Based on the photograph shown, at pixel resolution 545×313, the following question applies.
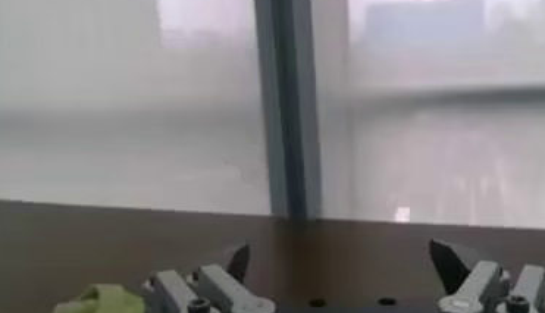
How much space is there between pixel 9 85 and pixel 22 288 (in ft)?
1.986

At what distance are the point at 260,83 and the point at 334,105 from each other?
137mm

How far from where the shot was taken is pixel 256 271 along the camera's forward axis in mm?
541

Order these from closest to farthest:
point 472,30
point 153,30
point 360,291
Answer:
point 360,291, point 472,30, point 153,30

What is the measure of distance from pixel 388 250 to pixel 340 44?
37.2cm

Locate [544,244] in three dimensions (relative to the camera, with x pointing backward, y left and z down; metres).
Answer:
(-0.531, -0.313, 0.102)

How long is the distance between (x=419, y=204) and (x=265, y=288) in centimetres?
39.0

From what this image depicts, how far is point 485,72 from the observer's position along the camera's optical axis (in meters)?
0.715

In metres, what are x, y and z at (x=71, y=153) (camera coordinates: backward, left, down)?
(-1.003, 0.396, -0.007)

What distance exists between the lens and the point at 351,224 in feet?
2.118

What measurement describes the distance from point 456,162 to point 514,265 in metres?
0.288

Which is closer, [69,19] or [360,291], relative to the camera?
[360,291]

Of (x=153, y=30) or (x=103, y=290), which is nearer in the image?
(x=103, y=290)

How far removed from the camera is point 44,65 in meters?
0.981

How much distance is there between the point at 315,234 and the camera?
624mm

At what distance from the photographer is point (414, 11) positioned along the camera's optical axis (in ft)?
2.410

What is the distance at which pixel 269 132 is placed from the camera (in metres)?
0.852

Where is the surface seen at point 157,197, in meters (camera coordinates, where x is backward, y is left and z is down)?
(-0.955, 0.216, 0.078)

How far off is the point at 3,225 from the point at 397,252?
0.591m

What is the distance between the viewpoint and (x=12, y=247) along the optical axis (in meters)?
0.678

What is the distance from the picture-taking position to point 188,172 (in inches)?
36.42

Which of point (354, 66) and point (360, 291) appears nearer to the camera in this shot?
point (360, 291)

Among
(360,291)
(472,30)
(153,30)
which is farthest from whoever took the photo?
(153,30)
